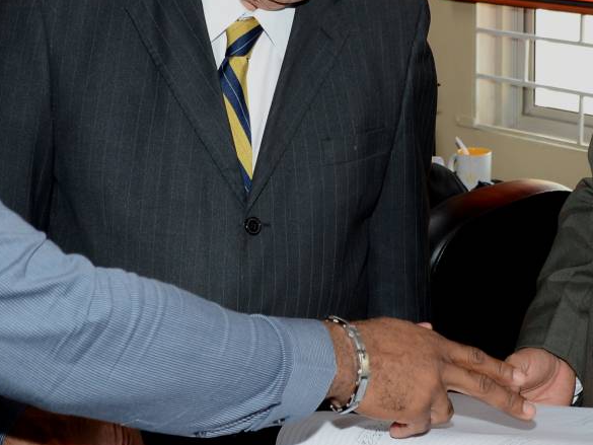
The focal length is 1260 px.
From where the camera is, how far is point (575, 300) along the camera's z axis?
79.9 inches

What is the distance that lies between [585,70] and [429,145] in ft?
11.8

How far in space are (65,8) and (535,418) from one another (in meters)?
0.87

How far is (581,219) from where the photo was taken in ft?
6.87

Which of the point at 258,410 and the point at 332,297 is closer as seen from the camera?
the point at 258,410

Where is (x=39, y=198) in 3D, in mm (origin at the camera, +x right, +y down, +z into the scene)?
(-374, -36, 1838)

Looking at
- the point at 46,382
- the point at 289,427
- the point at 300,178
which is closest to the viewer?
the point at 46,382

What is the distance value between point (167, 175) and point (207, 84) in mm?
144

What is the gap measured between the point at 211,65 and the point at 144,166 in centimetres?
18

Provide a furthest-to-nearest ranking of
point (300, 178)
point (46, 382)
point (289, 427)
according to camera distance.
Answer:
point (300, 178)
point (289, 427)
point (46, 382)

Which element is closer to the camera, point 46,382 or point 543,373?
point 46,382

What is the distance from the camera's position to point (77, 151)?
180cm

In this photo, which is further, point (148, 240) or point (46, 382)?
point (148, 240)

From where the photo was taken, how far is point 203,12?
1.84 meters

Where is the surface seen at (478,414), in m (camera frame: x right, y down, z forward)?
(0.23, 0.24, 1.62)

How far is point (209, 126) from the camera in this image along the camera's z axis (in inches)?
70.6

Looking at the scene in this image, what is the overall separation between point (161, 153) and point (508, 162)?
3.99 m

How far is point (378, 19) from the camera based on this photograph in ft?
6.40

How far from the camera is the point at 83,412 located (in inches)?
50.6

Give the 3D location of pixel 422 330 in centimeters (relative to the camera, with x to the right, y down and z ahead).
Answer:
(15, 13, 154)

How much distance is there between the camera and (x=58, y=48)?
1808mm

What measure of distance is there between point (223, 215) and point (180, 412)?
53cm

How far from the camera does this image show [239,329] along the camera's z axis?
1.33 metres
